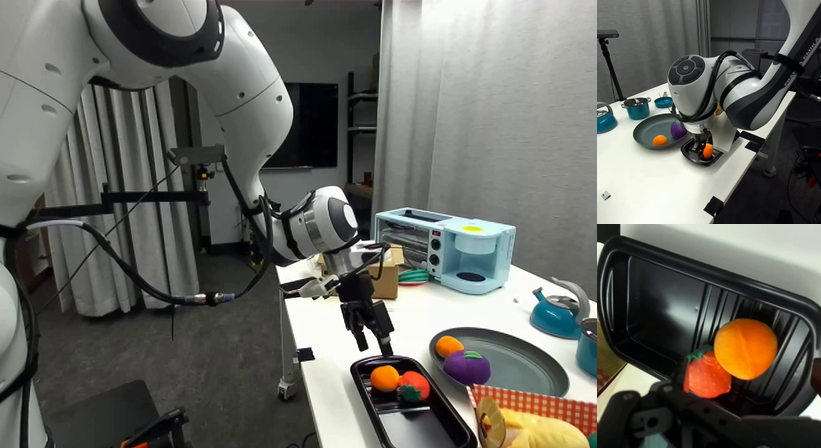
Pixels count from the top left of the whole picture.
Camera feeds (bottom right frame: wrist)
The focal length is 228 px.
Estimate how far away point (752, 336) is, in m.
0.189
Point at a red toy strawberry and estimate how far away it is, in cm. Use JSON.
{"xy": [709, 374], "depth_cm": 21.9}
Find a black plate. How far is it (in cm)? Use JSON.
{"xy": [660, 302], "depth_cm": 26.5}
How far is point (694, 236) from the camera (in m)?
0.213
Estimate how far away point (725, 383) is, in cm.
22.6
